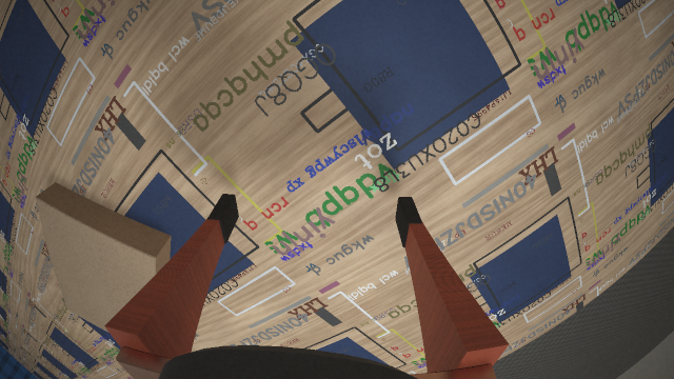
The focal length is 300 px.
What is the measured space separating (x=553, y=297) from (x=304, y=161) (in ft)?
0.89

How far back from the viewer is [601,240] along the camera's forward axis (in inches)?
8.02

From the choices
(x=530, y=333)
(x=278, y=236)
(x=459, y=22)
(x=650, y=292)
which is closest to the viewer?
(x=459, y=22)

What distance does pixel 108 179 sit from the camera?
175mm

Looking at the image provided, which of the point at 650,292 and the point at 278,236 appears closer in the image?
the point at 278,236

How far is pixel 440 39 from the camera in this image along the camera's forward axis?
5.47 inches

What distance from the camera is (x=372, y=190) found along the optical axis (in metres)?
0.18

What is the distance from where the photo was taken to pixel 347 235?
0.19 meters

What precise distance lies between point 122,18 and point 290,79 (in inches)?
4.45

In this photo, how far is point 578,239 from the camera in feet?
0.66

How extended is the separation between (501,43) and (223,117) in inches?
6.34

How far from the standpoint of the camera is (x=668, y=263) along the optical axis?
115.2 cm

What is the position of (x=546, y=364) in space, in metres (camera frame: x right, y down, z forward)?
(1.459, 1.224, 1.515)

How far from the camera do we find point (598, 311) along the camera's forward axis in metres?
1.27

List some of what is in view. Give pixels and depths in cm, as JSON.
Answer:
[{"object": "box", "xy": [98, 253], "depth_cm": 17.3}]

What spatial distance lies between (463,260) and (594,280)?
0.18m

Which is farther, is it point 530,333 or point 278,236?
point 530,333

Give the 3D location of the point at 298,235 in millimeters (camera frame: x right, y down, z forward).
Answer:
(-25, 30, 194)
